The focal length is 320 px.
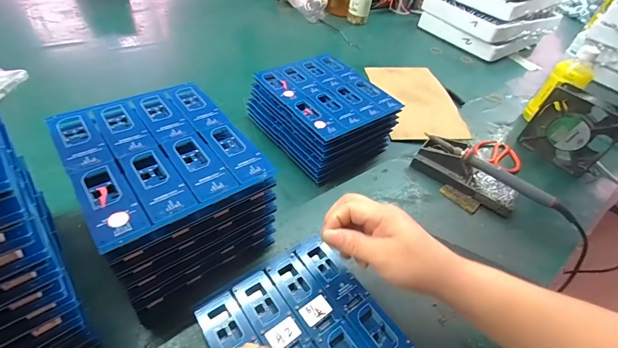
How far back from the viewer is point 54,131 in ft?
1.07

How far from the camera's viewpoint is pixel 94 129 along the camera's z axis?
0.33 metres

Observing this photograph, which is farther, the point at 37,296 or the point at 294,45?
the point at 294,45

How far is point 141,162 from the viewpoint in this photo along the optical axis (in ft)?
1.02

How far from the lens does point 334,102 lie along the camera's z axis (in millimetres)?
498

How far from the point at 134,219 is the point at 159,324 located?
4.88 inches

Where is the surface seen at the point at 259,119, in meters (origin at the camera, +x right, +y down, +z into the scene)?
(-0.082, -0.091, 0.536)

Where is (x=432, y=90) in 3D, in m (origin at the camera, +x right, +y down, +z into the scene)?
(0.267, -0.181, 0.701)

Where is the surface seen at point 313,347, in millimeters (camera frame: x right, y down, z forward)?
(4, 167, 311)

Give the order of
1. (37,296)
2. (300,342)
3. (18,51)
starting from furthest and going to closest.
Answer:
(18,51) > (300,342) > (37,296)

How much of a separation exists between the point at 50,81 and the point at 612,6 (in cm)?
148.6

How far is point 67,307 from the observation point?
0.23 meters

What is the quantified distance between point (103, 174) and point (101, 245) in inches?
3.16

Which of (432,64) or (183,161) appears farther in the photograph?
(432,64)

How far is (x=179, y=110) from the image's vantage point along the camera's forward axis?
1.226ft

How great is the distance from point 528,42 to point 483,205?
2.180 feet

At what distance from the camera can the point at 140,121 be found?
35.1cm

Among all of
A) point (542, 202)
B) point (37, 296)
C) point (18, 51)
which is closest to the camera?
point (37, 296)

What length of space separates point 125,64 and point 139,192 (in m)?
0.91

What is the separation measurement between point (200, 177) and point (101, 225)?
0.09 m

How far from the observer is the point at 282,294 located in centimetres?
34.3

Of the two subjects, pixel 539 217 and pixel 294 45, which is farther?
pixel 294 45

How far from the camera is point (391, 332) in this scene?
0.33m
